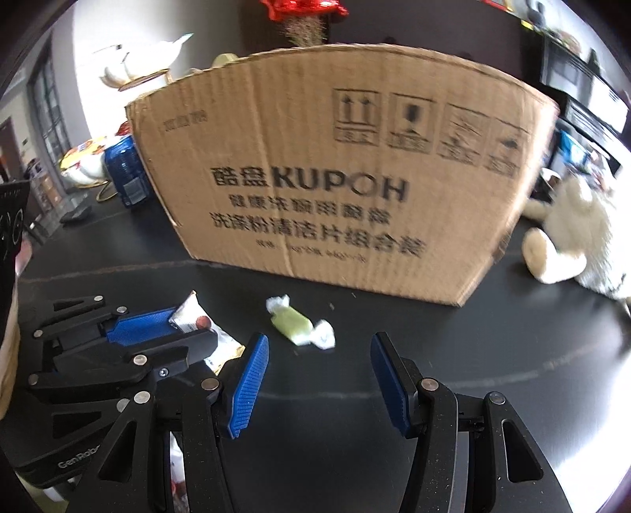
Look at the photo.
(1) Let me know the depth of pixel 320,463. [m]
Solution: Estimated at 0.103 meters.
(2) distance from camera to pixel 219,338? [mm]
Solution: Estimated at 145 millimeters.
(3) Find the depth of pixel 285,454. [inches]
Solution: Roughly 4.2 inches from the viewpoint.
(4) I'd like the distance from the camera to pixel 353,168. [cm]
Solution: About 10.0 centimeters.
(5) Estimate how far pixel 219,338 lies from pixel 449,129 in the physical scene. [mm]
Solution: Around 169 millimeters, point to point.
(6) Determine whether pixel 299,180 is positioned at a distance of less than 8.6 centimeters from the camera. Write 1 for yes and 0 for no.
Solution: 0
